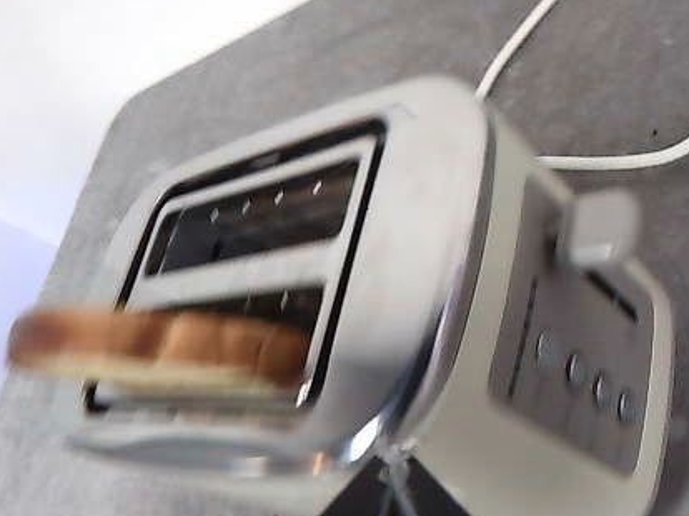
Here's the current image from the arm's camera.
If the robot turned its wrist camera as little as possible so that the toaster just slipped out of view, would it turn right or left? Left.
Suppose an object were set at the exact midpoint of the toaster and the button at <601, 387>. Would it show up left of the toaster in the image? No.
